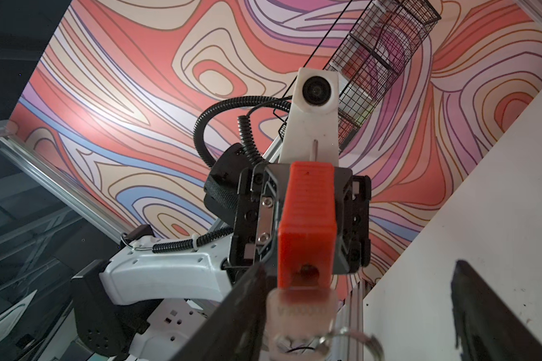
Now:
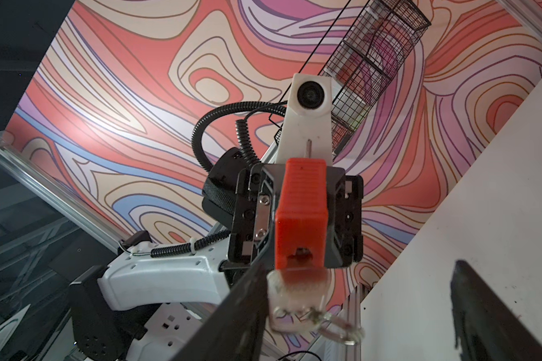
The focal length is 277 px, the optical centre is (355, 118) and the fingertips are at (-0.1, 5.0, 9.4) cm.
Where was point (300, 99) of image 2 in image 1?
[305, 95]
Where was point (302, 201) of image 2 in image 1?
[308, 212]
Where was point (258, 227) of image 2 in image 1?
[261, 231]
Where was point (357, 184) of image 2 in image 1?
[364, 185]
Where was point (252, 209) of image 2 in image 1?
[255, 211]
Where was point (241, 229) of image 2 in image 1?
[243, 231]
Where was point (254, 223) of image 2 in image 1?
[256, 226]
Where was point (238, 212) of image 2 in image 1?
[240, 213]
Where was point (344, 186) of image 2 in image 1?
[351, 188]
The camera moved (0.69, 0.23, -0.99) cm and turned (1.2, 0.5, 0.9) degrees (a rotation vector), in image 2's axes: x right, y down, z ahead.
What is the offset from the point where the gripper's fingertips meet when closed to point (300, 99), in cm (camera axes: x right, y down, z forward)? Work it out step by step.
Match in image 1: (305, 95)
Lens distortion: small
With the camera's turn undone = (305, 95) rotated by (-1.2, -0.5, -0.9) degrees = (302, 102)
Parallax in y = 102 - 99 = 3 px, too small to triangulate
Depth: about 22.2 cm
Right of the camera = (x - centre x) * depth / focal length = (300 - 355) * 22.2 / 277 = -4.4 cm
Down from the camera = (y - centre y) * depth / focal length = (99 - 118) * 22.2 / 277 = -1.5 cm
From the fingertips = (right, down, depth) - fingertips = (-4.4, -1.5, 22.2) - (-0.1, 5.0, 9.4) = (-4.3, -6.5, 12.8) cm
Between the fingers? no
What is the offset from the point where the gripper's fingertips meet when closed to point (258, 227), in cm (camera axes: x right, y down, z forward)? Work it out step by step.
Match in image 1: (261, 231)
Lens distortion: small, but non-square pixels can throw off triangulation
Depth: about 19.9 cm
Right of the camera: about -7.0 cm
Down from the camera: about 7.3 cm
From the fingertips = (right, down, depth) - fingertips = (-7.0, 7.3, 19.9) - (-0.1, 5.0, 9.4) = (-6.9, 2.3, 10.5) cm
Between the fingers? no
